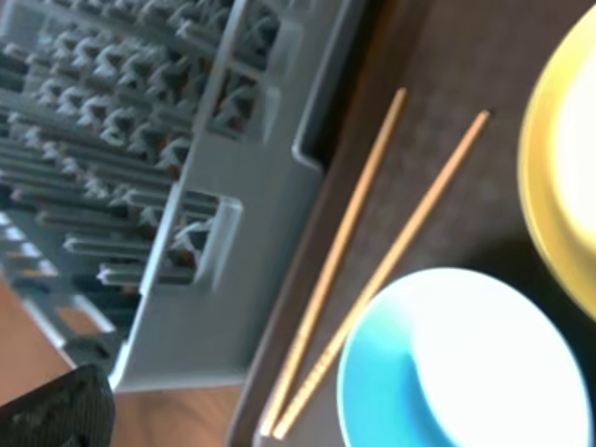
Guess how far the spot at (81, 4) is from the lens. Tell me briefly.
Somewhere near 578 mm.
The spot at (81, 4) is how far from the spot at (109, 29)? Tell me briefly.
Approximately 67 mm.
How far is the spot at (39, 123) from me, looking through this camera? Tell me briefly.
Close to 623 mm.
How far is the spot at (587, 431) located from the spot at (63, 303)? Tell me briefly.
Around 356 mm.
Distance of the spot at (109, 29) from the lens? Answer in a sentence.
That's 541 mm.
